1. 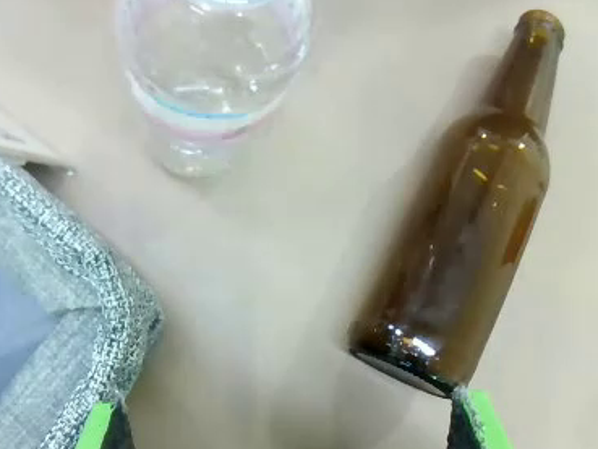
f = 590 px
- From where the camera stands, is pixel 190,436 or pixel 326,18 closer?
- Pixel 190,436.
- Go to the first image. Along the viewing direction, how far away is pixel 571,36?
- Around 12.5 inches.
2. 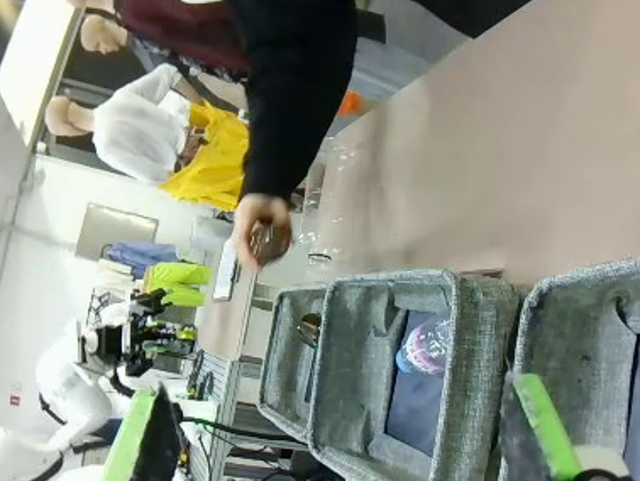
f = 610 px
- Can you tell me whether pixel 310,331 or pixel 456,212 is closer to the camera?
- Pixel 456,212.
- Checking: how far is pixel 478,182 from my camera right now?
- Around 27.2 inches.
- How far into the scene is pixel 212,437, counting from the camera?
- Around 93.3 inches.
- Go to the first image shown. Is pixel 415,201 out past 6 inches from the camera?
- Yes.
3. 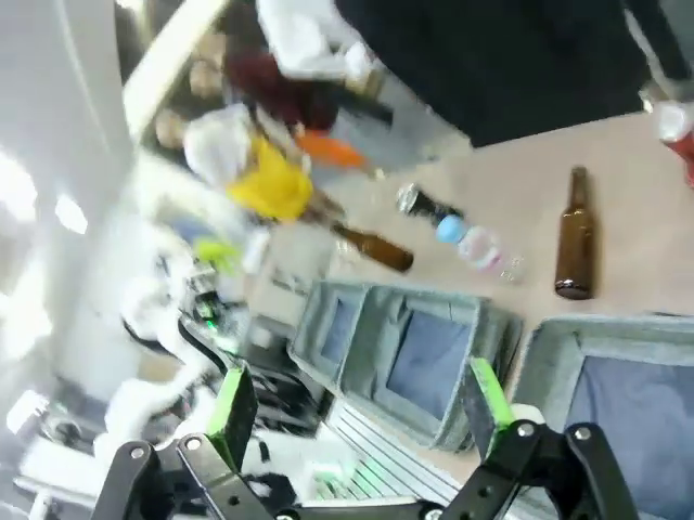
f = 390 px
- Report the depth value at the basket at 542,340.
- Around 16.8 inches.
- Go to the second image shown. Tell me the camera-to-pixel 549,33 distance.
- Around 23.9 inches.
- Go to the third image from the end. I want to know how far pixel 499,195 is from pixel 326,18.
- Around 5.0 inches.
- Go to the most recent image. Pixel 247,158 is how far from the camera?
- Around 98.9 inches.
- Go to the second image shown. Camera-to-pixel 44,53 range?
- Around 181.0 inches.
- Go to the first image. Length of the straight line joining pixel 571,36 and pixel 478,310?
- Around 7.8 inches.
